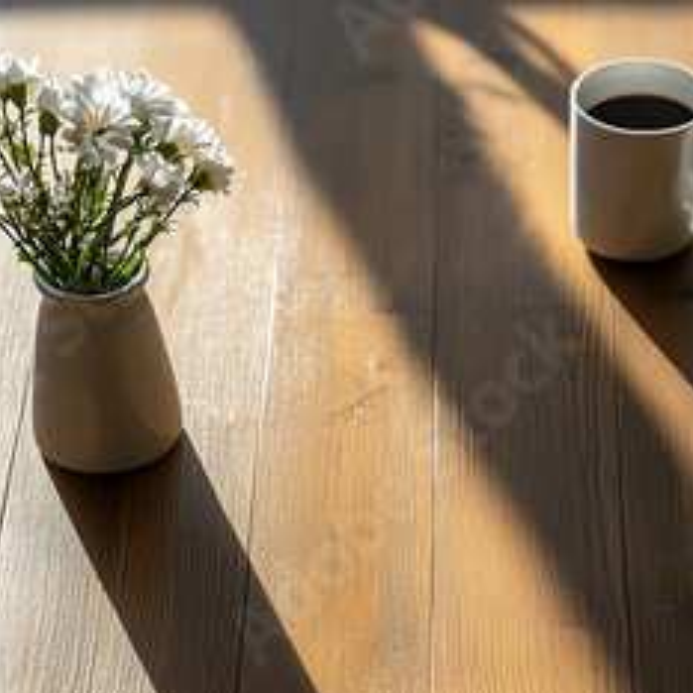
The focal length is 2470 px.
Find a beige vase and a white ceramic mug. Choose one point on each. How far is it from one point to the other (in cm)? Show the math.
Beige vase: pixel (102, 382), depth ≈ 131.6 cm
White ceramic mug: pixel (640, 162), depth ≈ 142.6 cm
Difference in the image plane ≈ 32.2 cm
Depth difference = 142.6 − 131.6 = 11.0 cm
Total distance = √(difference in the image plane² + depth difference²) = √(32.2² + 11.0²) = 34.0 cm
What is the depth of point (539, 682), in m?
1.270
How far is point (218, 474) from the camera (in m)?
1.364
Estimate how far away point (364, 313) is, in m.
1.449
